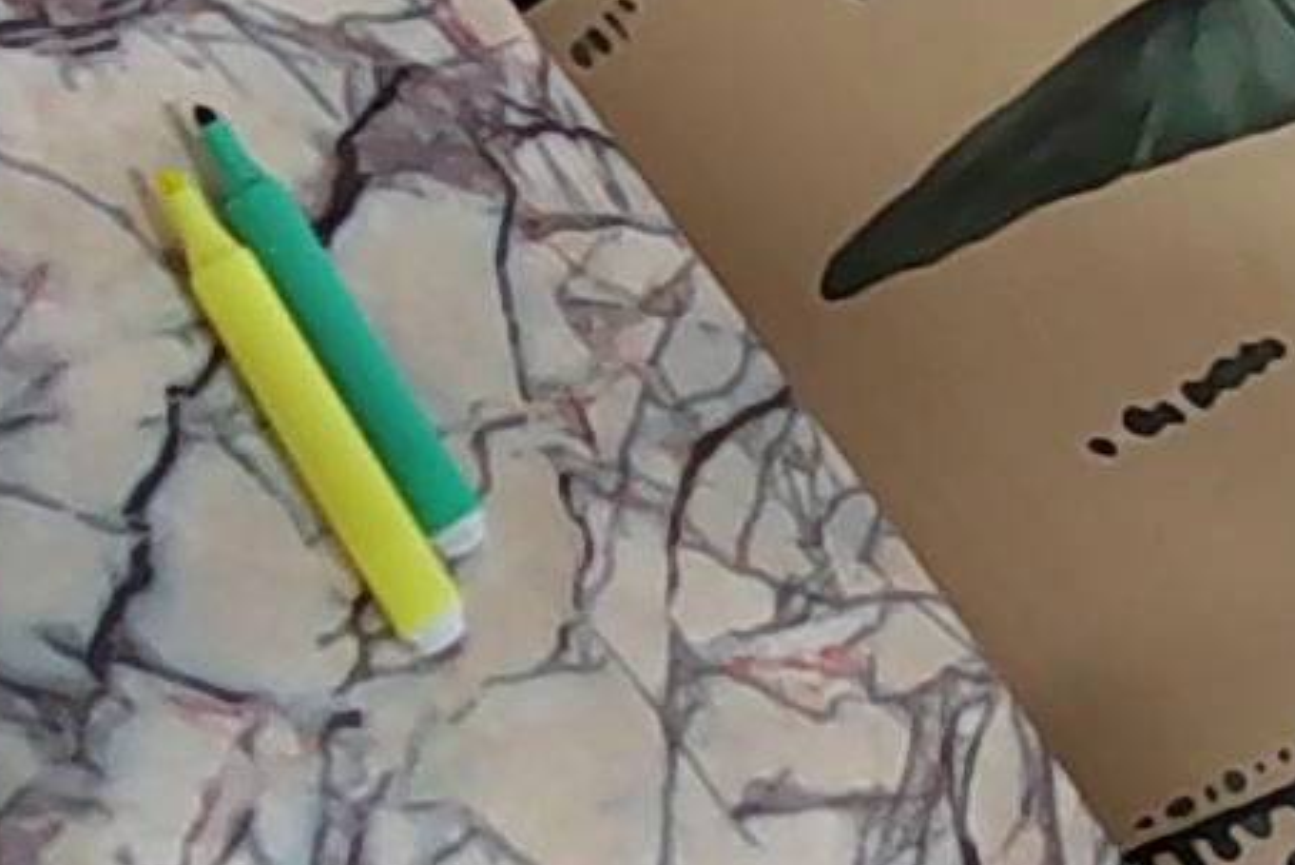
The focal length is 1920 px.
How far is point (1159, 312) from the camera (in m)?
0.67
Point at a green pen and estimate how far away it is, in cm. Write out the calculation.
Location: (266, 224)
Edges: (196, 113), (476, 547)
Size in pixels = sqrt((476 - 196)^2 + (547 - 113)^2) = 516 px
Physical size: about 12.3 cm
Distance = focal length * physical size / size in pixels = 1920 * 12.3 / 516 = 45.8 cm
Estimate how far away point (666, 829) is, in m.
0.46
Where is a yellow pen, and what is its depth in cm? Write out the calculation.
Location: (306, 415)
Edges: (161, 179), (448, 649)
Size in pixels = sqrt((448 - 161)^2 + (649 - 179)^2) = 551 px
Physical size: about 12.4 cm
Distance = focal length * physical size / size in pixels = 1920 * 12.4 / 551 = 43.2 cm
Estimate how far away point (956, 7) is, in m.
0.64
